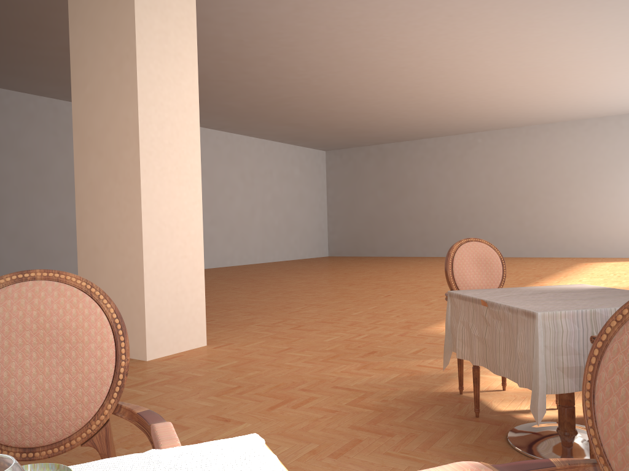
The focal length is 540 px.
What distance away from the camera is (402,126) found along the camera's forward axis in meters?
16.1

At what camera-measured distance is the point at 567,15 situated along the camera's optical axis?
782 centimetres

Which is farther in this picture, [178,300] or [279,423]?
[178,300]

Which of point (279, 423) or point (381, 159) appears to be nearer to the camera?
point (279, 423)

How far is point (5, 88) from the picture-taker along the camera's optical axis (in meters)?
10.9

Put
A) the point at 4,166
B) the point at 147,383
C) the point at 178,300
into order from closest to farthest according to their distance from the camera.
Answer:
the point at 147,383 < the point at 178,300 < the point at 4,166

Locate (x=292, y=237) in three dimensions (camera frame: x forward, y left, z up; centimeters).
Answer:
(1883, 77, 18)

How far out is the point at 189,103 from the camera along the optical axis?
15.5 feet

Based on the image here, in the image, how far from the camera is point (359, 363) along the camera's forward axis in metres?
4.05

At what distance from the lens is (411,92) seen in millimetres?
12032

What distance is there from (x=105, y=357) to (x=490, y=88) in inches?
473

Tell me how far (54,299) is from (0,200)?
11171 mm

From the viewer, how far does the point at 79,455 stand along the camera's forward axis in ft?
8.19

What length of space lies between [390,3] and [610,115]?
10.8 m

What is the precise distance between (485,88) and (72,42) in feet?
30.7

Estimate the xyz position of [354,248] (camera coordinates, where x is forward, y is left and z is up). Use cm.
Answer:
(2010, -146, -24)

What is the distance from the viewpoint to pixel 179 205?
15.2ft

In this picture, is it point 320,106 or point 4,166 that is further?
point 320,106

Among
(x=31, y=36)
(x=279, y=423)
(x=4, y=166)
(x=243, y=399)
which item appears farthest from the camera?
(x=4, y=166)

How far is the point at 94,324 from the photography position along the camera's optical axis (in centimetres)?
122

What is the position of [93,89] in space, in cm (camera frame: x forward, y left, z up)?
(460, 187, 129)

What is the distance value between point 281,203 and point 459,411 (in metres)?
15.7

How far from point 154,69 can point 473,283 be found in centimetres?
302
